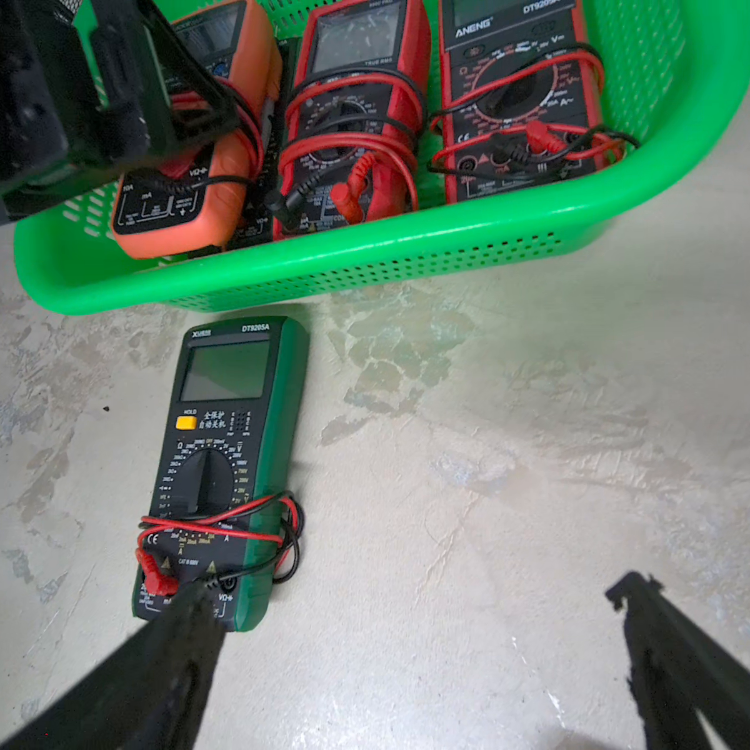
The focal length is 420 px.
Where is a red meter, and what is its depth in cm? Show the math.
Position in the image: (355, 100)
Endpoints: (286, 112), (424, 125)
Size in the image = sqrt((424 - 286)^2 + (125 - 112)^2) = 139 px
Real size ≈ 8.4 cm
Depth = focal length * real size / size in the image = 420 * 8.4 / 139 = 25.4 cm
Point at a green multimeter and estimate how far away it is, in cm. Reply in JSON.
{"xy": [243, 360], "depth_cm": 26.9}
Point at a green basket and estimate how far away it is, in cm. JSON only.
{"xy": [676, 48], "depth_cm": 17.2}
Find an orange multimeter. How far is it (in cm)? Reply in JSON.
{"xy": [176, 212], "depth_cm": 23.7}
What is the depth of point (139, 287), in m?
0.215
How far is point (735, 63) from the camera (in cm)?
14.7
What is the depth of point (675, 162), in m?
0.145
